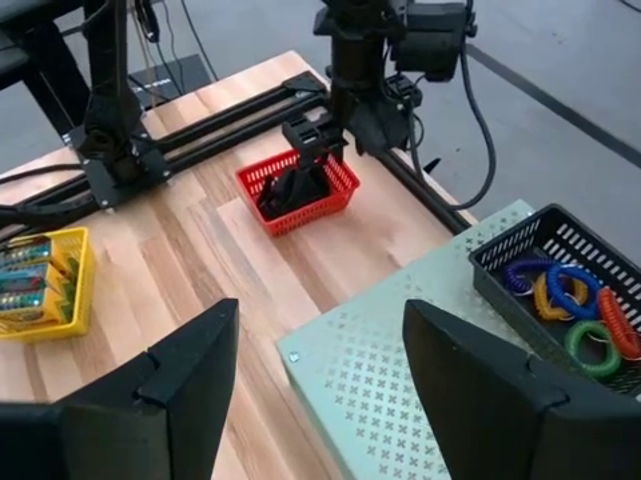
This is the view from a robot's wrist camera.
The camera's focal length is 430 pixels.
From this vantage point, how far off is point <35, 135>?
6.3 feet

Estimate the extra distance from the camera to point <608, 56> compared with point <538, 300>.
6.1 feet

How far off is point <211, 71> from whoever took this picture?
7.3 feet

